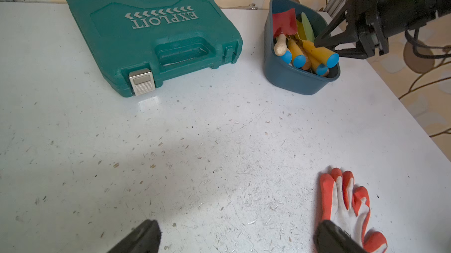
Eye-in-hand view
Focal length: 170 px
Aligning the fingers with the red shovel, as seen in the wrist camera, takes a vertical move of 13.6 cm up.
The red shovel lies to the gripper's right.
In the gripper's forward direction, the gap from the tips to the red shovel measures 40.2 cm.
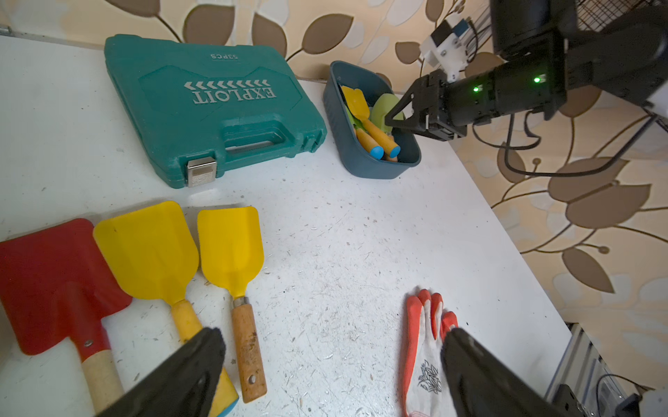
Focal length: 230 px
Aligning the fingers with the storage box seen at (221, 110), as seen in the wrist camera, takes a vertical move of 5.7 cm up.
The storage box seen at (221, 110) lies to the gripper's left.
In the gripper's forward direction, the gap from the tips to the storage box seen at (221, 110) measures 26.1 cm.
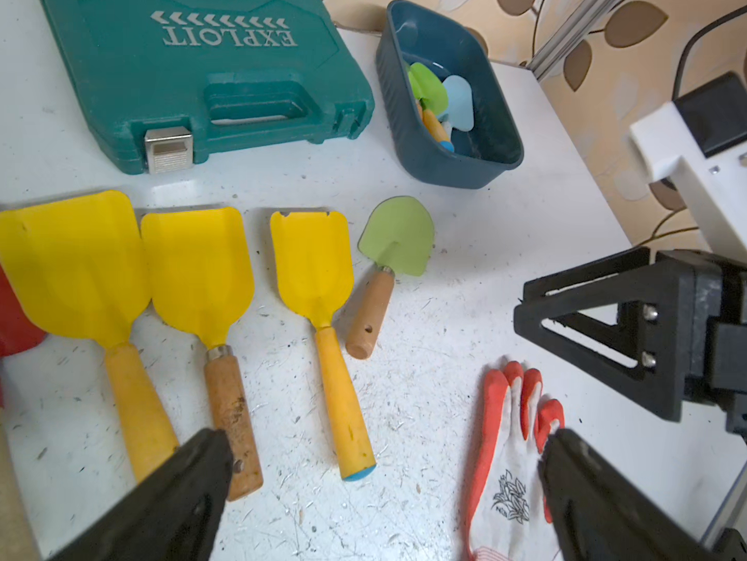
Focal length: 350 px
The yellow shovel seen at (193, 242) lies to the gripper's left.
In the gripper's forward direction, the gap from the tips to the yellow shovel seen at (193, 242) measures 17.6 cm.
